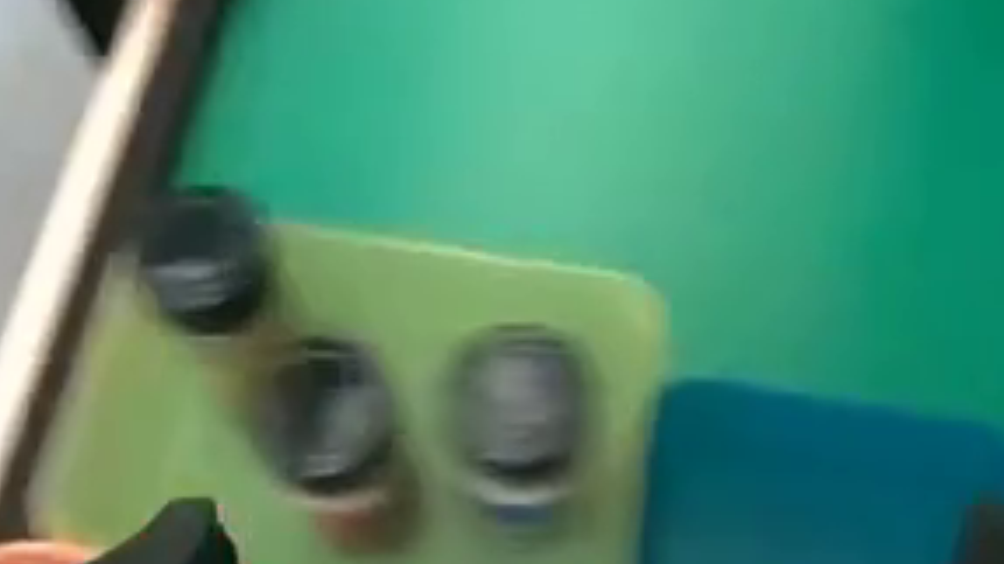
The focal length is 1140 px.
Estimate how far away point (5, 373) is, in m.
0.44
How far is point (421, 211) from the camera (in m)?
0.47
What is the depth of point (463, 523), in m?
0.42
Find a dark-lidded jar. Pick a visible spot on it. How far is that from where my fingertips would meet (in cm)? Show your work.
Where the fingertips would meet: at (590, 562), depth ≈ 11.0 cm
Dark-lidded jar: at (330, 443), depth ≈ 32.3 cm
Forward = object depth - fingertip depth = 32.3 - 11.0 = 21.3 cm
Right of the fingertips ≈ -5.4 cm
Down from the fingertips ≈ 0.4 cm
Total distance = sqrt(forward^2 + right^2 + down^2) = sqrt(21.3^2 + (-5.4)^2 + 0.4^2) = 22.0 cm
